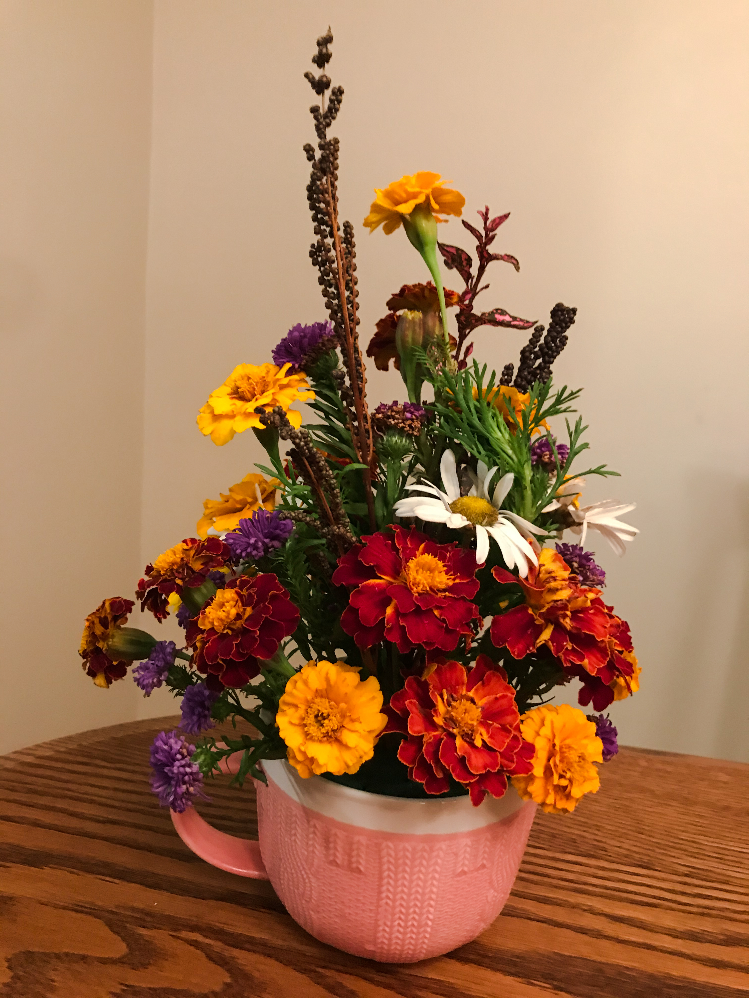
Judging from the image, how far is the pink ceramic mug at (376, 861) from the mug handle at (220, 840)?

About 96 mm.

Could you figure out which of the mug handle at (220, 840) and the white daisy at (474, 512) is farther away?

The mug handle.

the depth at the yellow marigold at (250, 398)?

About 347 mm.

